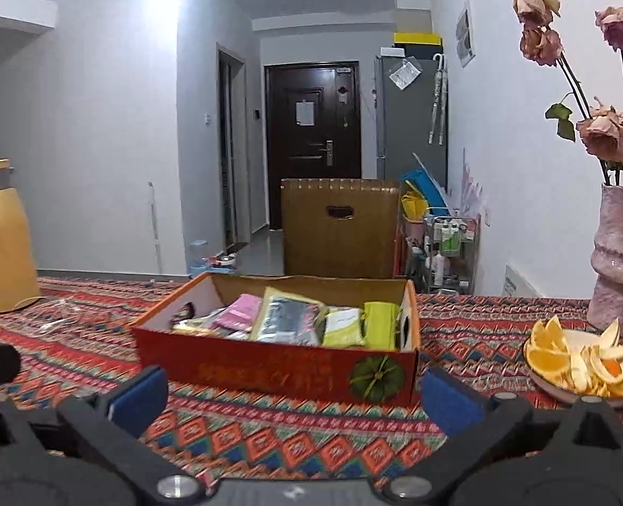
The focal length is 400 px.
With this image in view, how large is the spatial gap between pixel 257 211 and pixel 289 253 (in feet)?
11.400

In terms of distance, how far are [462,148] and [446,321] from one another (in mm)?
2074

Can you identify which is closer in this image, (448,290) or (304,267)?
(304,267)

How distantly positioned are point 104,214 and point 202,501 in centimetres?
335.1

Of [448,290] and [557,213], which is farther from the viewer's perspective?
[448,290]

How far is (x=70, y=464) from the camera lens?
5.1 centimetres

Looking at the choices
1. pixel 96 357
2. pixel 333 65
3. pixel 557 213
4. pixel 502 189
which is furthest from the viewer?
pixel 333 65

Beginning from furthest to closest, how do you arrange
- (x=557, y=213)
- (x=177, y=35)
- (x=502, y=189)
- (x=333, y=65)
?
(x=333, y=65), (x=177, y=35), (x=502, y=189), (x=557, y=213)

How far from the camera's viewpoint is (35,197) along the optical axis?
300.4 centimetres

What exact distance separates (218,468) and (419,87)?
3.014 m

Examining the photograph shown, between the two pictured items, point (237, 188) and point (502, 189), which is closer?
point (502, 189)

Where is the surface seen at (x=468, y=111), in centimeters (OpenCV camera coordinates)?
(93.5, -85.0, 212.8)

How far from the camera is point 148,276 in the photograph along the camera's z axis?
3006mm

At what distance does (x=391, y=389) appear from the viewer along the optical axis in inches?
14.96

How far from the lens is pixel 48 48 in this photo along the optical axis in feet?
8.690

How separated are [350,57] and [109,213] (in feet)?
10.670

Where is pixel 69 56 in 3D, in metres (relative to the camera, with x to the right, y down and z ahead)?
(-2.052, -1.741, 2.639)

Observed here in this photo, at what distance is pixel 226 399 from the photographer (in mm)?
402

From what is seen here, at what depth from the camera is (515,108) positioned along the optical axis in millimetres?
1334

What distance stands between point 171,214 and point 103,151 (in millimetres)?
810

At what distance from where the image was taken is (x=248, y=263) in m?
3.574

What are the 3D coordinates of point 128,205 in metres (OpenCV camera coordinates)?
(-1.436, -0.387, 2.878)

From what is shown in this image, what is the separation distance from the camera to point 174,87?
2607 mm
